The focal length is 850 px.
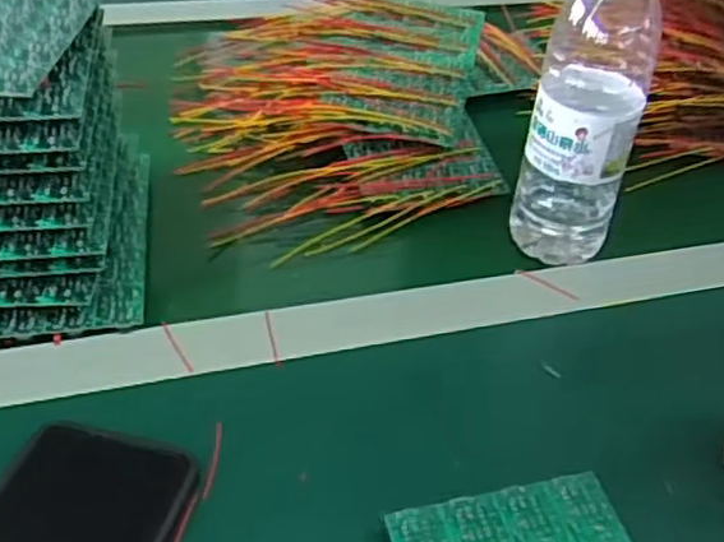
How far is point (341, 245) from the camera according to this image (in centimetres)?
54.6

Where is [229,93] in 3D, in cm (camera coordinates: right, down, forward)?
(-10.3, -13.9, 66.4)

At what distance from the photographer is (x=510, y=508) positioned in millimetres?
383

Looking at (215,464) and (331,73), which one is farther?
(331,73)

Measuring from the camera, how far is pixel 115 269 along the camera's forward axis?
0.51 meters

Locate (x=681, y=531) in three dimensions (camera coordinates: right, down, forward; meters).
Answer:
(0.150, 0.122, 0.396)

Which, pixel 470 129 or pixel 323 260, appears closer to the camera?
pixel 323 260

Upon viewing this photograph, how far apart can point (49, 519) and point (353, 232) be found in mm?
256

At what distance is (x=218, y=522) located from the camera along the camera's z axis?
38.9cm

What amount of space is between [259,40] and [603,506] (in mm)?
480

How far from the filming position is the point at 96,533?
0.37 metres

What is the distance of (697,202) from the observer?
0.73 m

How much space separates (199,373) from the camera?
455mm

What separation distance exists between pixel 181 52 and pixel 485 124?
0.27 metres

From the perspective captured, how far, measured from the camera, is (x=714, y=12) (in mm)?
694

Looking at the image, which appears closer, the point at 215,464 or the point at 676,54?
the point at 215,464

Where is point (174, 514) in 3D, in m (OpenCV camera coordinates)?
(-0.082, 0.107, 0.380)

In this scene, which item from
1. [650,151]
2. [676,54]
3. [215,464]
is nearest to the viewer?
[215,464]

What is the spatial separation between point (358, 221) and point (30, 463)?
0.25m

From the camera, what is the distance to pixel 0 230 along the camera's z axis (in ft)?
1.47

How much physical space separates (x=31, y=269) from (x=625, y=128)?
13.39 inches

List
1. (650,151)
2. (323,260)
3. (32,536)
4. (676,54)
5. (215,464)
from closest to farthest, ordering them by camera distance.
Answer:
(32,536), (215,464), (323,260), (676,54), (650,151)

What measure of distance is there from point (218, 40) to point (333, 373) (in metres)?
0.38
